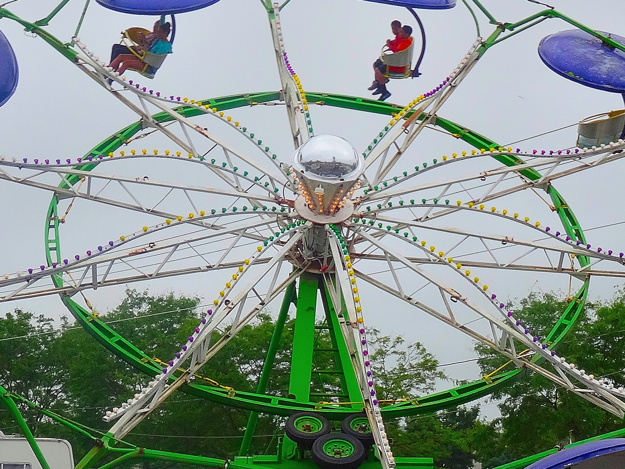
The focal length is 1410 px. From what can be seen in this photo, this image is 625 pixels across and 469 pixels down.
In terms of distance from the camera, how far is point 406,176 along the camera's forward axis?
1936cm

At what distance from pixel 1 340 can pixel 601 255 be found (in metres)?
41.4

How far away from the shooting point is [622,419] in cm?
1890

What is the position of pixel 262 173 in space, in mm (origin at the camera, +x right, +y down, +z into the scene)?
(-666, -825, 19306)

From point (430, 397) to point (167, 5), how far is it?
6.11 meters

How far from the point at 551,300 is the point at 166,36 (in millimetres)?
28246

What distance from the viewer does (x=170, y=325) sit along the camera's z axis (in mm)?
64839

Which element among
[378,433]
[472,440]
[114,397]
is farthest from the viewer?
[114,397]

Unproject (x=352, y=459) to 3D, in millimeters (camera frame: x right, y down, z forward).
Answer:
(496, 2766, 17350)

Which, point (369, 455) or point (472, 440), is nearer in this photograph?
point (369, 455)

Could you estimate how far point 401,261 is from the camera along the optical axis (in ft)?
62.8

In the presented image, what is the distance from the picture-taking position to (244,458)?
17.8 meters

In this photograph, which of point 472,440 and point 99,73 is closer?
point 99,73

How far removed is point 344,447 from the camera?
57.1ft

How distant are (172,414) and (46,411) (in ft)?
127

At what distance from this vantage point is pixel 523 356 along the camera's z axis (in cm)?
1823

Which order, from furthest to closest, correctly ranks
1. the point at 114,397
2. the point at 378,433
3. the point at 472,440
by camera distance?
the point at 114,397, the point at 472,440, the point at 378,433

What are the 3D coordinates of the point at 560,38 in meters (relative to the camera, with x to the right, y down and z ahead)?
(3.42, -2.70, 19.38)

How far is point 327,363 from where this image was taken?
48.5 meters

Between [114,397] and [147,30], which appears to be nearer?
[147,30]

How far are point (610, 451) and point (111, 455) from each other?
6.17 metres

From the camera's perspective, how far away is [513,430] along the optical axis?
142 feet

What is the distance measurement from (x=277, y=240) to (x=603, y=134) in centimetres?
487
